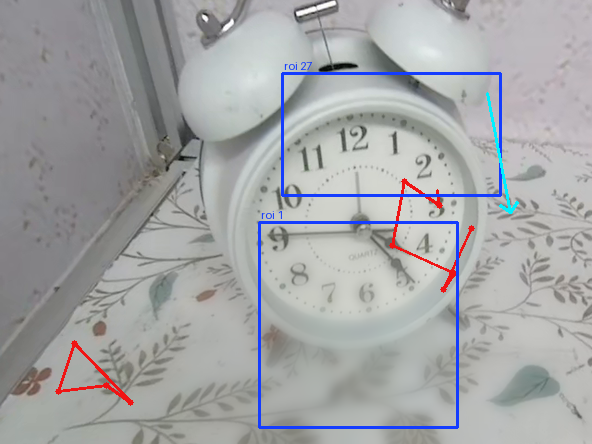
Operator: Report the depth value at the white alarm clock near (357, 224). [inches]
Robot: 9.4
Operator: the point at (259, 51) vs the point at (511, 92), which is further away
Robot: point at (511, 92)
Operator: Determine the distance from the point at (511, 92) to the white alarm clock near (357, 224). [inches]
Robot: 8.5
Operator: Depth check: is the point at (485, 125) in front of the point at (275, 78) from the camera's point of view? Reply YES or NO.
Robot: NO
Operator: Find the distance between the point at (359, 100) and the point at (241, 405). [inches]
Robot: 5.0
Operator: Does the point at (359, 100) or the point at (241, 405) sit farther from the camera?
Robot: point at (241, 405)
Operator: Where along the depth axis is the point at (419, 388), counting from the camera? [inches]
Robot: 9.8
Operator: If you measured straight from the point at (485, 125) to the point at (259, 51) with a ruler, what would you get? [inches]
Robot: 9.8
